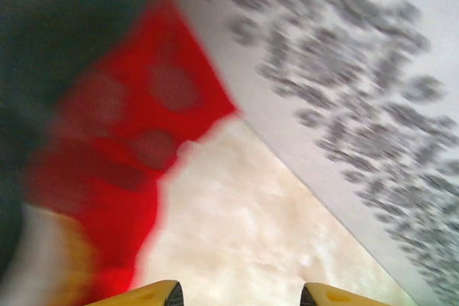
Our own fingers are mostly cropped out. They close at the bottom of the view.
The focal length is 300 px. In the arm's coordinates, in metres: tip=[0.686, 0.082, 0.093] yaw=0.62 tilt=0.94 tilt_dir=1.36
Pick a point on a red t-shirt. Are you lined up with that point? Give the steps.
Red t-shirt: at (114, 145)
Spot straight below the gripper: (140, 270)
Offset right in the picture ~ -0.029 m
Offset up in the picture ~ 0.049 m
Picture right, in the arm's axes = (cos(yaw), sin(yaw)) = (cos(0.62), sin(0.62)) = (0.814, 0.581)
Picture up, in the arm's axes = (-sin(yaw), cos(yaw)) = (-0.581, 0.814)
Move = offset right * picture right + offset up * picture up = -0.029 * (0.814, 0.581) + 0.049 * (-0.581, 0.814) = (-0.052, 0.023) m
Goal = tip + move = (0.686, 0.082) + (-0.052, 0.023) = (0.634, 0.105) m
Length of the move = sqrt((-0.052)**2 + 0.023**2) = 0.057 m
Lined up (within 0.02 m)? 0.057 >= 0.02, so no
